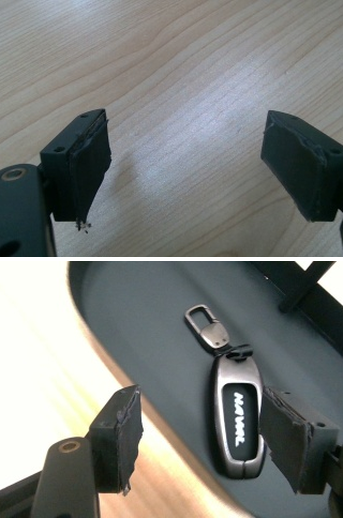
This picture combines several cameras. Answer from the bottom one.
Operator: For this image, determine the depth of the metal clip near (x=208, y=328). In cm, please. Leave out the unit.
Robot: 18.9
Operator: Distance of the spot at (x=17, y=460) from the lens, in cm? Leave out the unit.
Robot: 16.7
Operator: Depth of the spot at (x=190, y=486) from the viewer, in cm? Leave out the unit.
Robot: 16.5
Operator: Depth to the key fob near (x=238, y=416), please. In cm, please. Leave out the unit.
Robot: 16.4
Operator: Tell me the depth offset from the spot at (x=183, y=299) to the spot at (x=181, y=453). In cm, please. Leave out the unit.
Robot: -2.9
